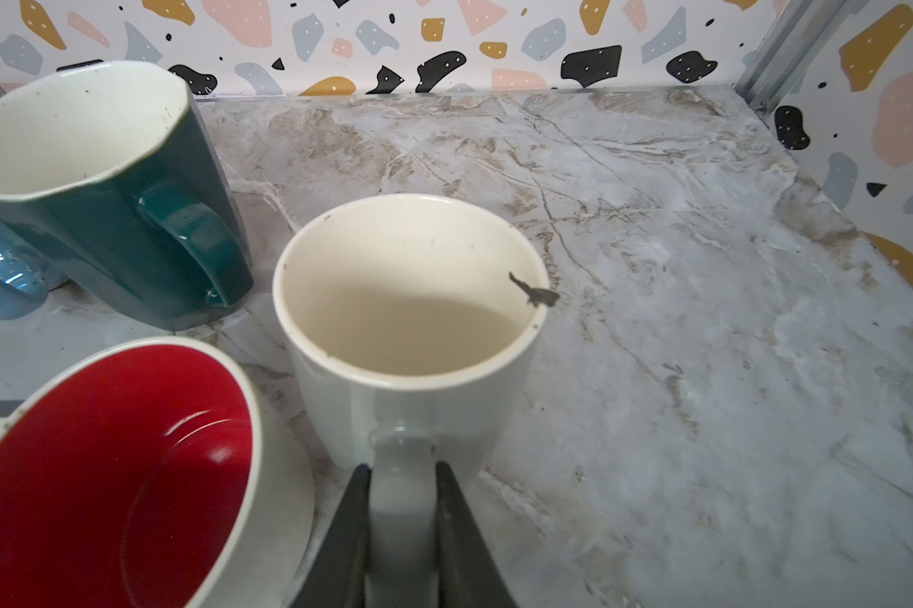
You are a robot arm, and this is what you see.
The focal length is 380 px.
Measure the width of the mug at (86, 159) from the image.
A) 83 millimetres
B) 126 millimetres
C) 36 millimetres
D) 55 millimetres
A)
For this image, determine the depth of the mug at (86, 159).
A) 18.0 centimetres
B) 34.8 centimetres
A)
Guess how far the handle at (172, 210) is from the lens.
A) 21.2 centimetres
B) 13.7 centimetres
B)
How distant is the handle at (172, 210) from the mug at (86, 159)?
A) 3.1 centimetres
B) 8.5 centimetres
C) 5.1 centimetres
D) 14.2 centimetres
B)
